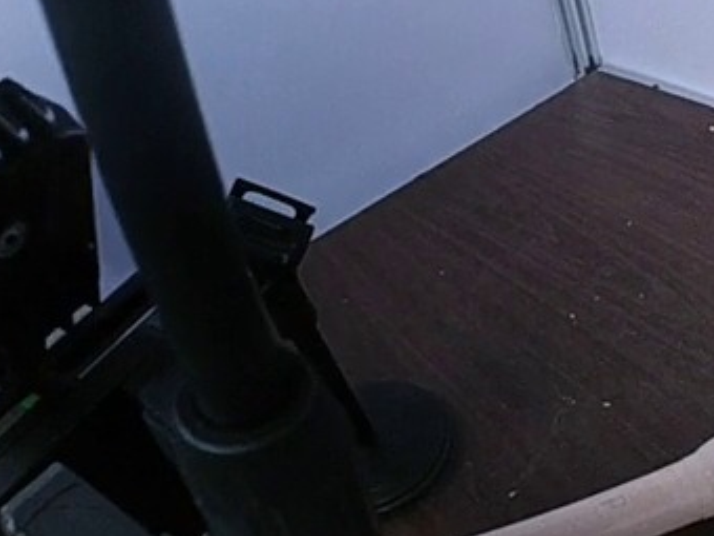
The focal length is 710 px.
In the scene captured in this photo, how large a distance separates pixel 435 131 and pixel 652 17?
0.275 meters

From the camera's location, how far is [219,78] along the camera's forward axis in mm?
654

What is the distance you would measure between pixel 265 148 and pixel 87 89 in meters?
0.655

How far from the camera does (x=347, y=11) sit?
0.683 meters

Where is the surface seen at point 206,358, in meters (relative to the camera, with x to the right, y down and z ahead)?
(-0.017, 0.010, 0.079)

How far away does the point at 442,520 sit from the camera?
41.5 centimetres

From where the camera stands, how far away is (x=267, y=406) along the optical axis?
0.085 m

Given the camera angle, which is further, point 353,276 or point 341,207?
point 341,207

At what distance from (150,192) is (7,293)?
6.4cm

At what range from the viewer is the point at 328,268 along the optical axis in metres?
0.663

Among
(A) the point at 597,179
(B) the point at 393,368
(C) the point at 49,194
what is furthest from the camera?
(A) the point at 597,179

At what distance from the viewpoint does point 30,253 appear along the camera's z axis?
0.115 metres

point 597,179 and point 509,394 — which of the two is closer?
point 509,394

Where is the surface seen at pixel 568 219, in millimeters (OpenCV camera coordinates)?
(180, -40, 591)

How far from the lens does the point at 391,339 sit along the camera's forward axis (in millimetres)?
558

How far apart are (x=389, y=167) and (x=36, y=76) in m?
0.384

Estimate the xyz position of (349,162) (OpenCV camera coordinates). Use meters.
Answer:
(-0.008, -0.112, 0.755)

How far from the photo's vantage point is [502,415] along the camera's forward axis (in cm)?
46.2

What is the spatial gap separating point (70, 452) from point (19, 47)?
0.535m

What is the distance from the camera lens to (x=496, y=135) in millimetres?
746

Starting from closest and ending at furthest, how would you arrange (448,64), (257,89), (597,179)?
(597,179)
(257,89)
(448,64)

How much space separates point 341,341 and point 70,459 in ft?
1.438

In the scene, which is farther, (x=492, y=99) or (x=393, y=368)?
(x=492, y=99)
